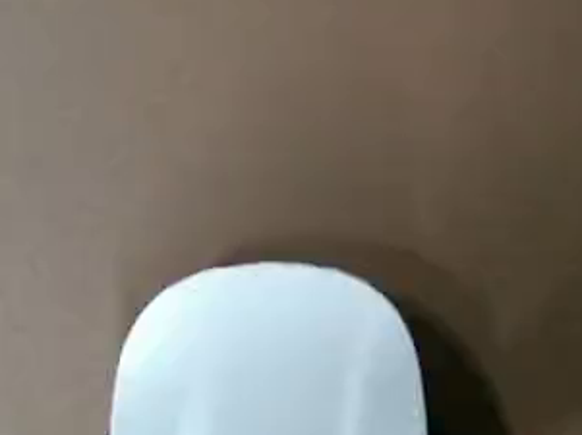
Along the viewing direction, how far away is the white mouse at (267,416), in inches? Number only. 5.2
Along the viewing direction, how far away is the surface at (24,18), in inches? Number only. 5.8
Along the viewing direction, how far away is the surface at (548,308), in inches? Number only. 5.8
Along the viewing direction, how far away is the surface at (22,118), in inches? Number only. 5.8
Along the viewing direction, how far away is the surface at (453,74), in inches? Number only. 5.6
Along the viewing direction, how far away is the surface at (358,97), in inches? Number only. 5.7
